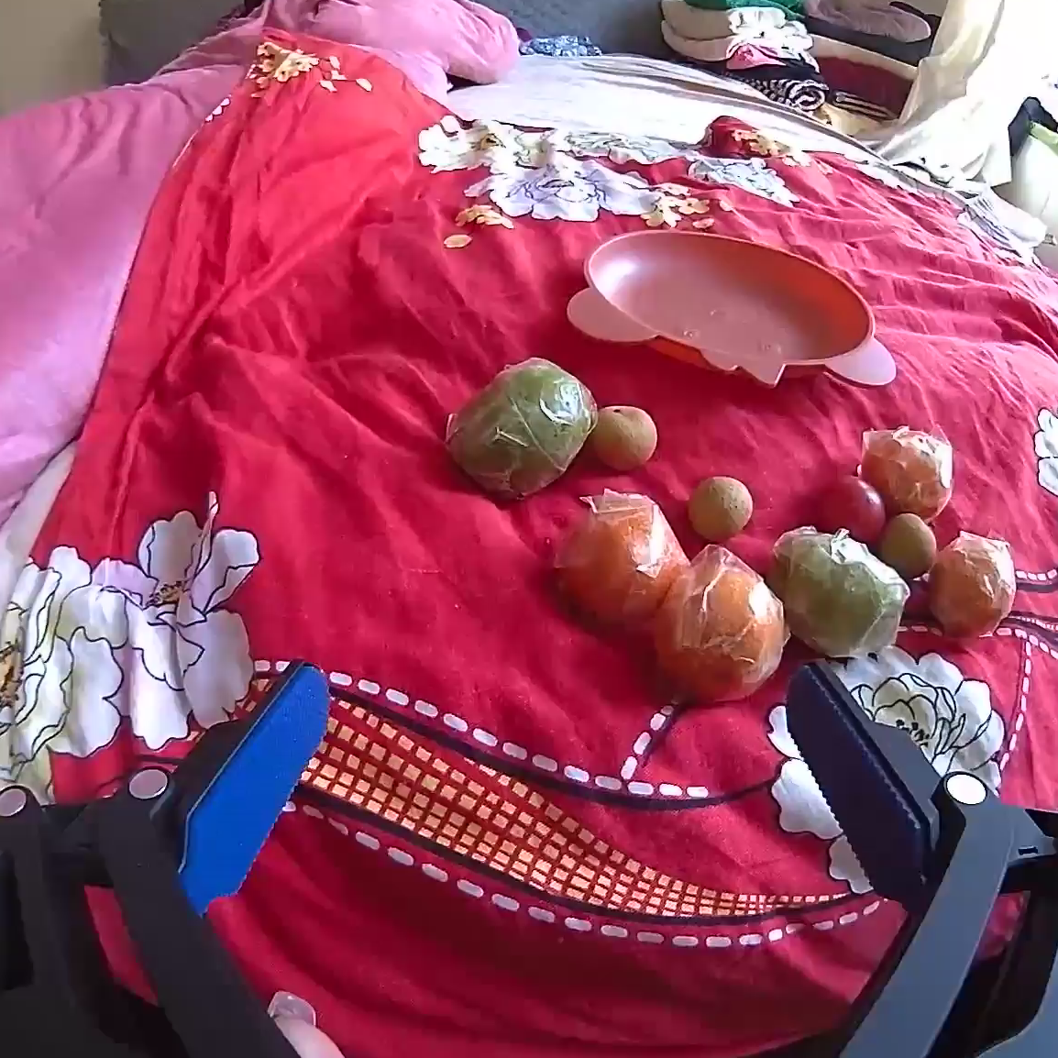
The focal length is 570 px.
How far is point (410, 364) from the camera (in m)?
0.25
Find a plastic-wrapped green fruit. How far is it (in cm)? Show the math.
Position in the image: (525, 426)
Opposite edges: (472, 477), (578, 379)
Size in pixels = sqrt((578 - 472)^2 + (477 - 379)^2) = 144 px
Real size ≈ 5.2 cm
Depth = focal length * real size / size in pixels = 570 * 5.2 / 144 = 20.6 cm
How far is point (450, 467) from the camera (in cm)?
20.7
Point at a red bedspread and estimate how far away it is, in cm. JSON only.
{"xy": [535, 877], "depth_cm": 12.7}
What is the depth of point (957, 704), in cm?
15.4
